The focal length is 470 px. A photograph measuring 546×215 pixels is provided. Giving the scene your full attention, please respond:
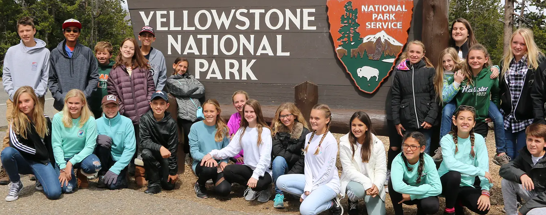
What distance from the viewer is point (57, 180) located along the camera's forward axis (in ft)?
14.5

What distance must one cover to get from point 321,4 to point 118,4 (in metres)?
30.0

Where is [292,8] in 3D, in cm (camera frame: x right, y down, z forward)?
(22, -115, 537)

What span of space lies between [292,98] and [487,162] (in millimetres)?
2287

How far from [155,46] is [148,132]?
146 cm

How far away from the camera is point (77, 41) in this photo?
209 inches

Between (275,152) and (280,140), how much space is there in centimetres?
14

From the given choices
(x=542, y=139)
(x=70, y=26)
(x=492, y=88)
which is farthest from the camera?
(x=70, y=26)

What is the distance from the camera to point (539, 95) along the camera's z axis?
12.9 feet

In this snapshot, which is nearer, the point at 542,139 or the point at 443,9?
the point at 542,139

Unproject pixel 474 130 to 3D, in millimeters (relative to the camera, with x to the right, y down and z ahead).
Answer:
(1887, 215, 4315)

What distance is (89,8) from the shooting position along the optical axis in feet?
99.0

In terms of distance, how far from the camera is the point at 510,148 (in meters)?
4.28

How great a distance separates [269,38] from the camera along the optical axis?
550 centimetres

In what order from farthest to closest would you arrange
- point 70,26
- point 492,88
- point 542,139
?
point 70,26, point 492,88, point 542,139

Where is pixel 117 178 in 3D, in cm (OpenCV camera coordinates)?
(-157, 72, 476)

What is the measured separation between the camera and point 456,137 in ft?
13.3

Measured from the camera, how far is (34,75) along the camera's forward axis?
5065 millimetres

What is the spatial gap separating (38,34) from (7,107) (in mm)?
21662

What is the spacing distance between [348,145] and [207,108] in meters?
1.55

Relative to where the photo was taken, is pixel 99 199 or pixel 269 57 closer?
pixel 99 199

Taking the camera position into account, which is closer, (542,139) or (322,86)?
(542,139)

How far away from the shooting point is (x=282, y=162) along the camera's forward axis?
4.63m
